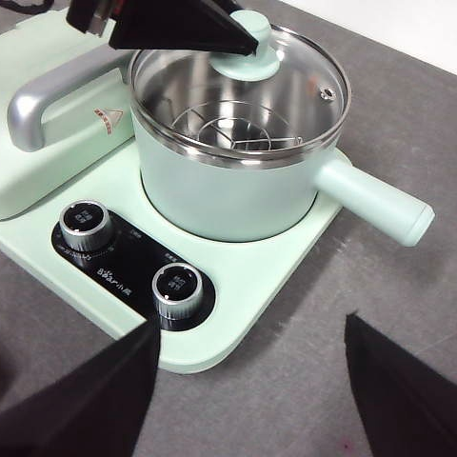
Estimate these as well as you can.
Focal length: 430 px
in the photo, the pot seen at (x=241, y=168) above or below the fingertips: above
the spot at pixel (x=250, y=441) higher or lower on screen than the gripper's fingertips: lower
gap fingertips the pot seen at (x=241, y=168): 16.3 cm
